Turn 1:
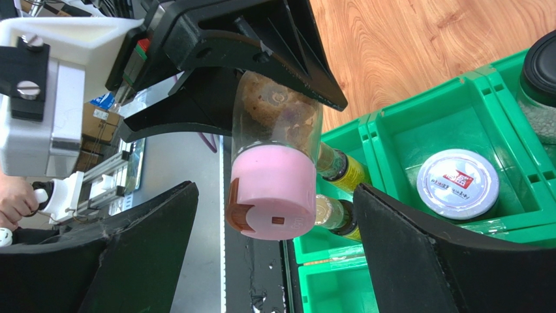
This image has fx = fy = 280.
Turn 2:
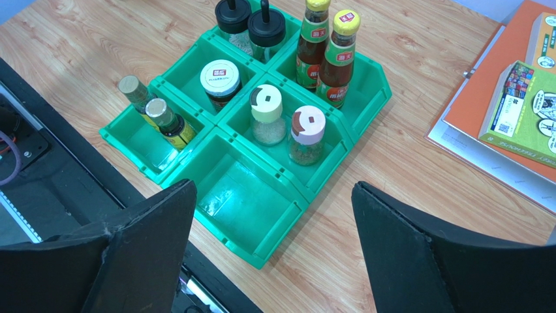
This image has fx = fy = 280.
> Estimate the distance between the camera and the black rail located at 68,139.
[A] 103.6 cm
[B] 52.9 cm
[B] 52.9 cm
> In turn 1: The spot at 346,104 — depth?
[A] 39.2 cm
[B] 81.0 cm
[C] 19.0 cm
[C] 19.0 cm
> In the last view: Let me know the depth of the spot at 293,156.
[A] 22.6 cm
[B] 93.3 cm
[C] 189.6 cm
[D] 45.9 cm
[D] 45.9 cm
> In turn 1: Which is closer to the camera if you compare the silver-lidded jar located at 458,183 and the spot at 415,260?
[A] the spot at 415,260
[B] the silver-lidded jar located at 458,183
[A] the spot at 415,260
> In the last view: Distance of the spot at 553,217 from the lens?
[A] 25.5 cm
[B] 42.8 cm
[B] 42.8 cm
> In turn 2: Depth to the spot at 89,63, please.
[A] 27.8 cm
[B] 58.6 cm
[B] 58.6 cm
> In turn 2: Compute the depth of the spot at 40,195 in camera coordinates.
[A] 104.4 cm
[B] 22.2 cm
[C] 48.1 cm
[C] 48.1 cm
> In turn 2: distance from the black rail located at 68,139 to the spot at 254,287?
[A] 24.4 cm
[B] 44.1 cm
[B] 44.1 cm
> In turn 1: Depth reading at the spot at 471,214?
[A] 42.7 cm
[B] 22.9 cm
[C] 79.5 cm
[B] 22.9 cm
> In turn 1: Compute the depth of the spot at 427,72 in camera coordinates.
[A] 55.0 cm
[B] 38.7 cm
[B] 38.7 cm
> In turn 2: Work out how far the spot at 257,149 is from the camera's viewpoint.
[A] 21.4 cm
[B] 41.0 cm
[B] 41.0 cm
